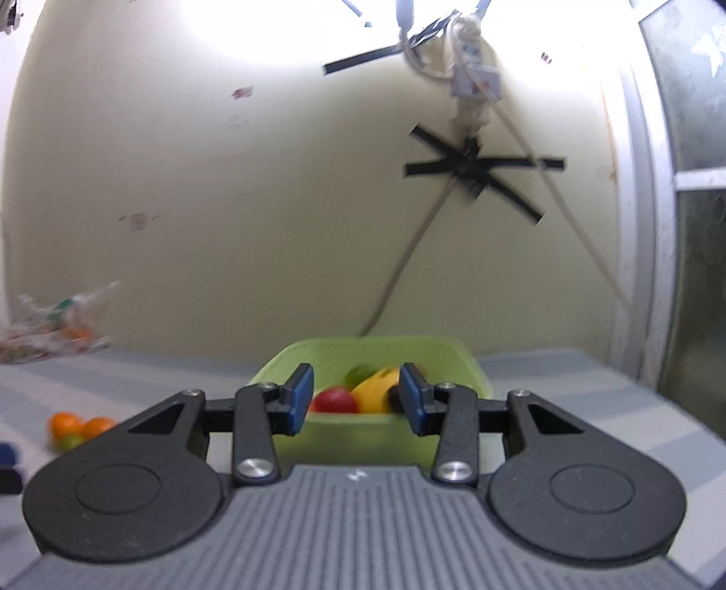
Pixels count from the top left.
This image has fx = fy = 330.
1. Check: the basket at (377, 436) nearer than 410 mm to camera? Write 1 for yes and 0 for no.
1
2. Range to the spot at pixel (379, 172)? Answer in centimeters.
Roughly 41.5 cm.
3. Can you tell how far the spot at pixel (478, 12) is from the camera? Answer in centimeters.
Looks like 34.3 cm.
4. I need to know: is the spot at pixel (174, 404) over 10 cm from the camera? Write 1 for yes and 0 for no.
0
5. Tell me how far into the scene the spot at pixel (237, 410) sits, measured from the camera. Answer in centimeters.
Around 8.0 cm.
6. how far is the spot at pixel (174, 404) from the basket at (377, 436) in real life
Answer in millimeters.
I'd say 139 mm.
